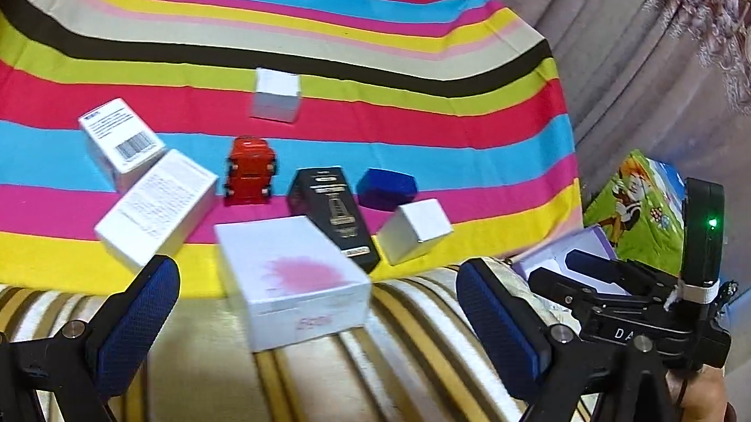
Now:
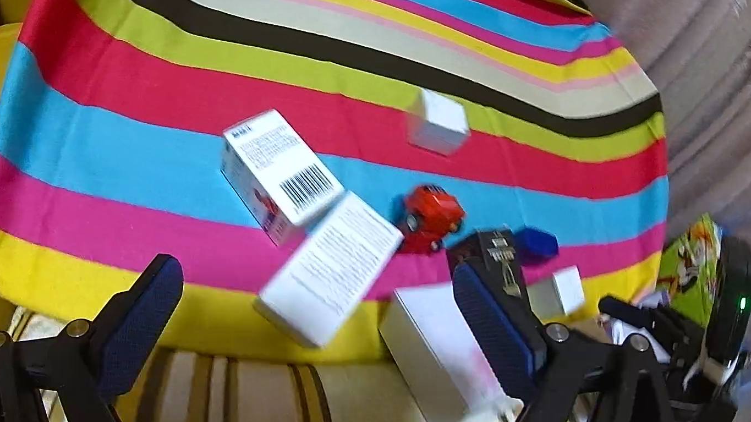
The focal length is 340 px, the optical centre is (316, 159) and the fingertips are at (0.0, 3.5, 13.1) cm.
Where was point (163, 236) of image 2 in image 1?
[45, 205]
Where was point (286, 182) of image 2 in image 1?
[119, 145]
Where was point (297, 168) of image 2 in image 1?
[129, 135]
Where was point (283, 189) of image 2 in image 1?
[117, 150]
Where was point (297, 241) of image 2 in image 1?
[128, 187]
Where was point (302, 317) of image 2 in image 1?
[127, 242]
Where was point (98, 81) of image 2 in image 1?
[3, 101]
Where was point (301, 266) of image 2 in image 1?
[128, 204]
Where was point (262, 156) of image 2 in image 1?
[104, 130]
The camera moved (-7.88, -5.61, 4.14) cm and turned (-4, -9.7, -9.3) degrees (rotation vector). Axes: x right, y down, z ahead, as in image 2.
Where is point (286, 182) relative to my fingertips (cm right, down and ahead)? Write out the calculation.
Match in image 1: (119, 145)
Lens distortion: too large to triangulate
Estimated depth ≈ 18.3 cm
Right of the camera = (x - centre x) × depth / focal length = (286 - 316) × 18.3 / 340 = -1.6 cm
Down from the camera = (y - centre y) × depth / focal length = (182 - 159) × 18.3 / 340 = 1.2 cm
Offset = (right, down, depth) - fingertips = (-1.6, 1.2, 18.3) - (0.0, 3.5, 13.1) = (-1.6, -2.3, 5.2) cm
Would the fingertips close on that exact spot? no
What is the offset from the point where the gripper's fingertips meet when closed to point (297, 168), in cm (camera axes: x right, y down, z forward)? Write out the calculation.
Match in image 1: (129, 135)
Lens distortion: too large to triangulate
Estimated depth ≈ 19.0 cm
Right of the camera = (x - centre x) × depth / focal length = (297 - 316) × 19.0 / 340 = -1.1 cm
Down from the camera = (y - centre y) × depth / focal length = (168 - 159) × 19.0 / 340 = 0.5 cm
Offset = (right, down, depth) - fingertips = (-1.1, 0.5, 19.0) - (0.0, 3.5, 13.1) = (-1.1, -3.0, 5.9) cm
Would the fingertips close on that exact spot? no
